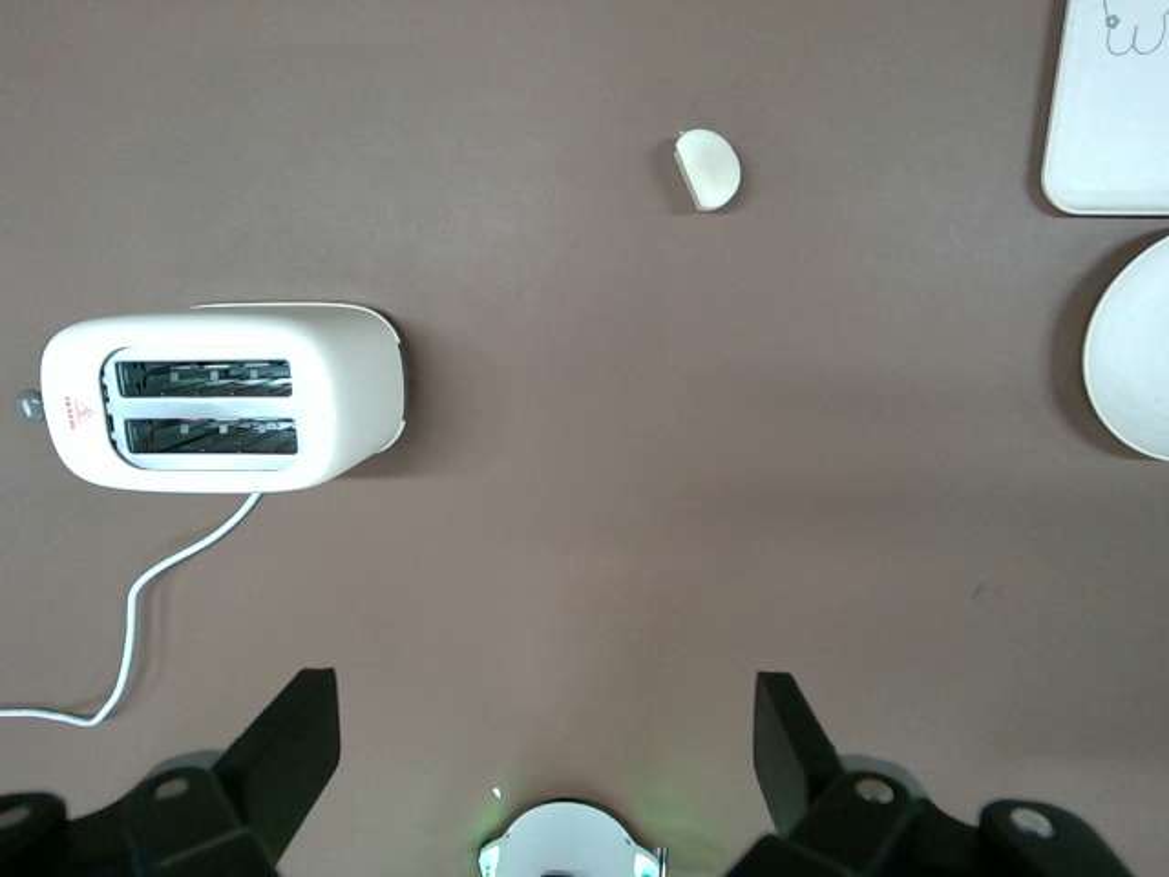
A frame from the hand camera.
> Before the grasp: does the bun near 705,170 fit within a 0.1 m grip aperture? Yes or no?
yes
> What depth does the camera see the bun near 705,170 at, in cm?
57.0 cm
